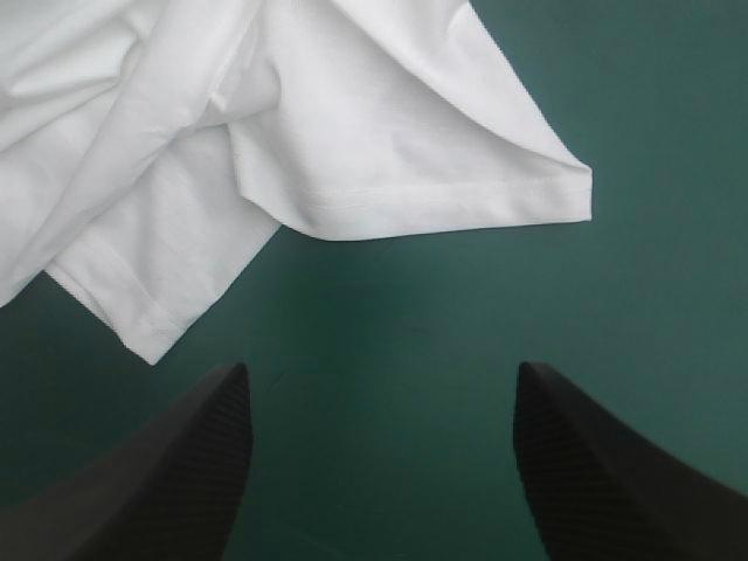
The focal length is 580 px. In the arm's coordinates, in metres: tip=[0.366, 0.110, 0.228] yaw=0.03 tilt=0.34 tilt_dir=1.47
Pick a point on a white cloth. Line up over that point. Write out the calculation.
White cloth: pixel (172, 129)
Spot straight below the gripper: (360, 312)
Error right in the image ≈ -0.077 m
Error up in the image ≈ 0.075 m
Image right, in the arm's axes = (cos(yaw), sin(yaw)) = (cos(0.03), sin(0.03)) = (1.000, 0.030)
Image up, in the arm's axes = (-sin(yaw), cos(yaw)) = (-0.030, 1.000)
Move = error right × image right + error up × image up = -0.077 × (1.000, 0.030) + 0.075 × (-0.030, 1.000) = (-0.079, 0.073) m
Goal = tip + move = (0.366, 0.110) + (-0.079, 0.073) = (0.287, 0.183) m
Distance to move = √((-0.079)² + 0.073²) = 0.108 m
Already lined up (within 0.02 m)? 0.108 ≥ 0.02, so no
